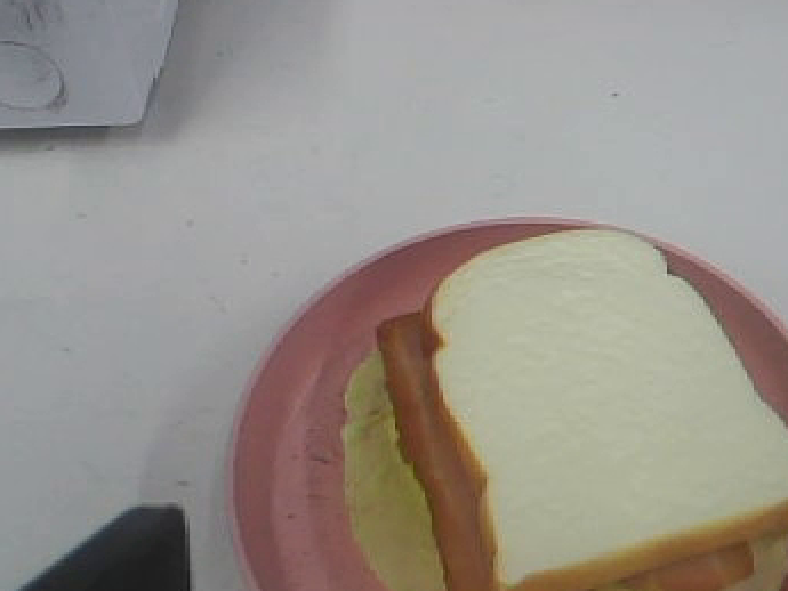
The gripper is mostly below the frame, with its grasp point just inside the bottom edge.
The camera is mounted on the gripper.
**you're the gripper. is the sandwich at (x=597, y=434) less than 20 centimetres from your fingertips? True or false?**
False.

